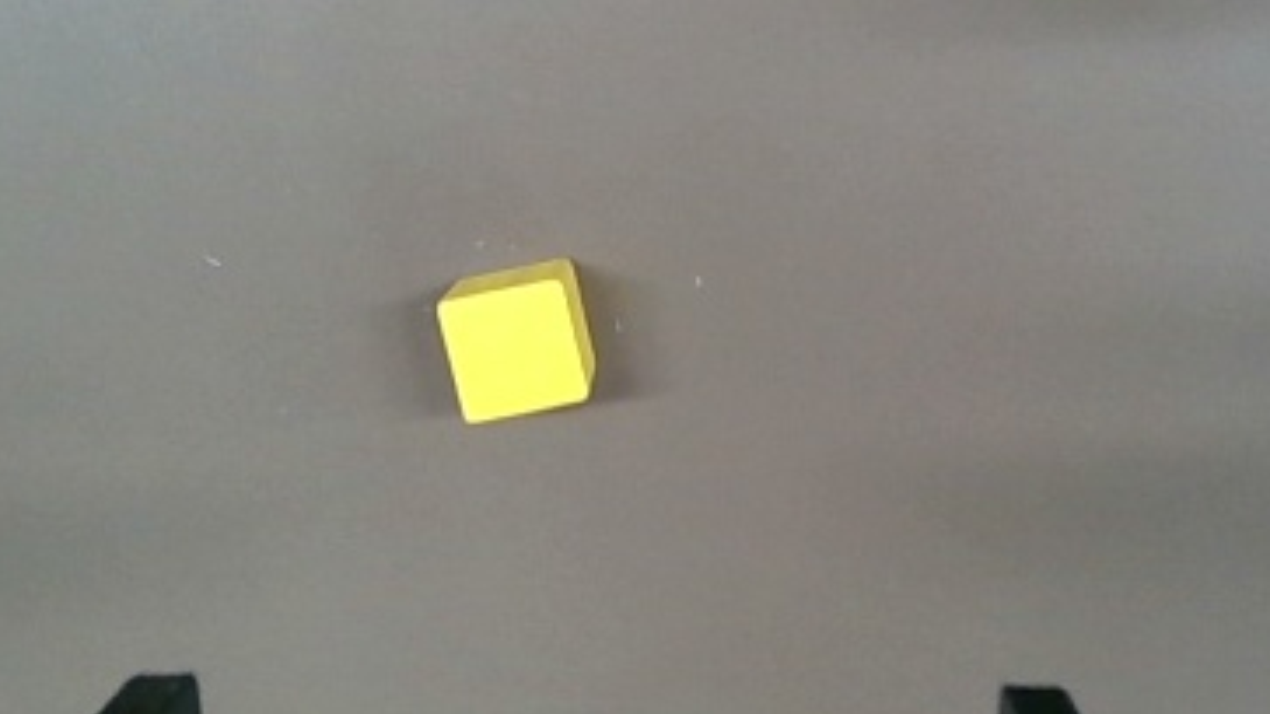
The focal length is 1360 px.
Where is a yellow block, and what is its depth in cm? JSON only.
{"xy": [519, 341], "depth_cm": 51.5}
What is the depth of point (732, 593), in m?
0.58
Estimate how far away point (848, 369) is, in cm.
56.9
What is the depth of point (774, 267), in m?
0.56
